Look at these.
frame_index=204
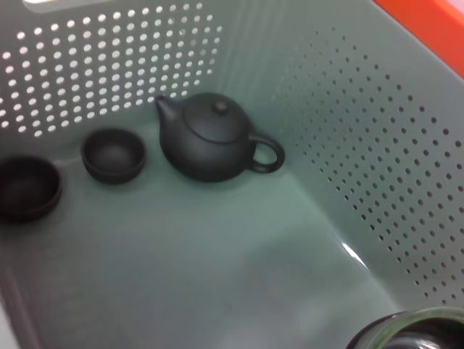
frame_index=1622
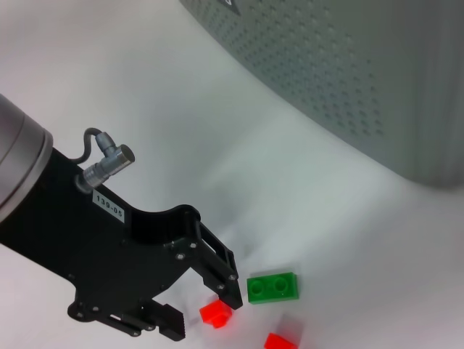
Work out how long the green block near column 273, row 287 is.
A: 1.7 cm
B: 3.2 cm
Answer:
B
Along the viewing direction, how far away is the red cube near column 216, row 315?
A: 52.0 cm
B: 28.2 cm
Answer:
B
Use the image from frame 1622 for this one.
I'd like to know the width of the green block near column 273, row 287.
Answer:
1.6 cm
